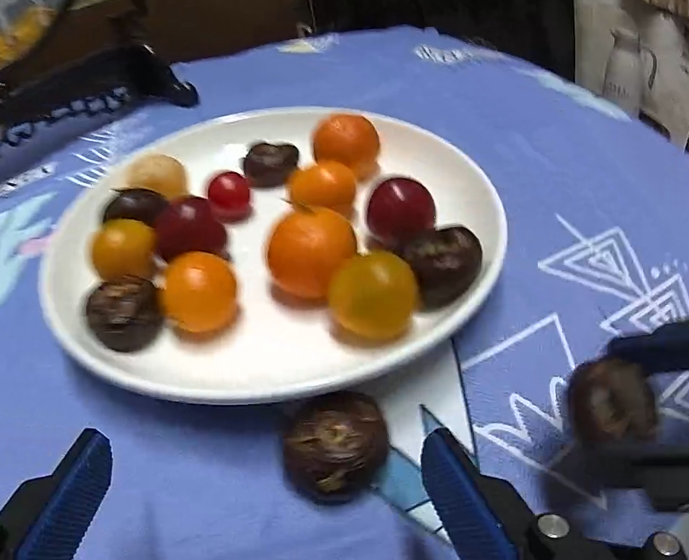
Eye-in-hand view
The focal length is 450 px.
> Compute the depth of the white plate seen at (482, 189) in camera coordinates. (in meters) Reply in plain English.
From the viewpoint of this photo, the white plate seen at (482, 189) is 0.239 meters away.
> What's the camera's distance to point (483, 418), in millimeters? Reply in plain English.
The z-distance from the camera to point (483, 418) is 171 millimeters.
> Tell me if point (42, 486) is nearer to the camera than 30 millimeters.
no
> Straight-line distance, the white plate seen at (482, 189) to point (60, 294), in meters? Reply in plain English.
Point (60, 294) lies at a distance from the white plate seen at (482, 189) of about 0.232 meters.
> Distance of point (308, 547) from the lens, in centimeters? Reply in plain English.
Measured from the camera, point (308, 547) is 13.4 centimeters away.
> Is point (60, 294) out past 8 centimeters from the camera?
yes
